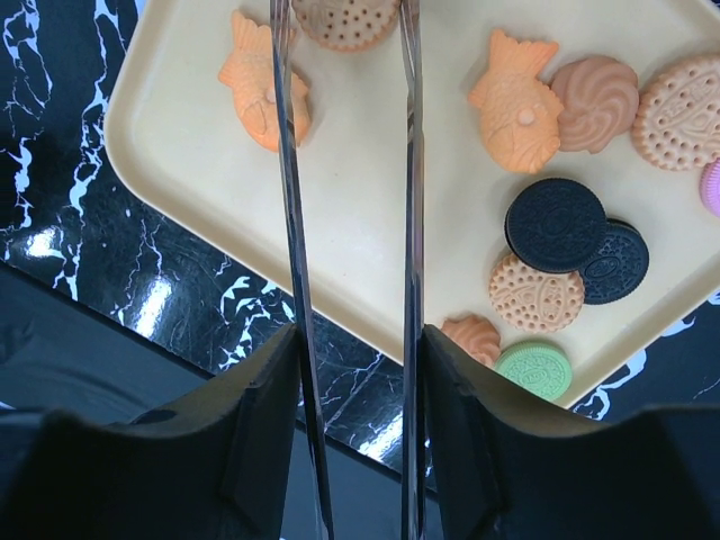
Question: What translation, in centimeters, carries the fingertip point onto the orange cookie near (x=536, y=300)? Express it along the camera axes: x right, y down, z forward.
Answer: (9.2, -0.6, 8.2)

